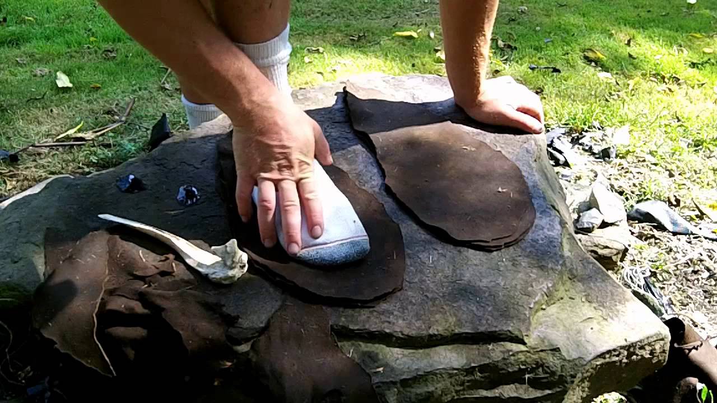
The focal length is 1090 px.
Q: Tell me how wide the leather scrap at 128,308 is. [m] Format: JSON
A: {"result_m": 0.14}
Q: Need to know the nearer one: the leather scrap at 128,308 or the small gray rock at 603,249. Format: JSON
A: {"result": "leather scrap"}
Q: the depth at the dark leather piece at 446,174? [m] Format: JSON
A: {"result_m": 1.25}
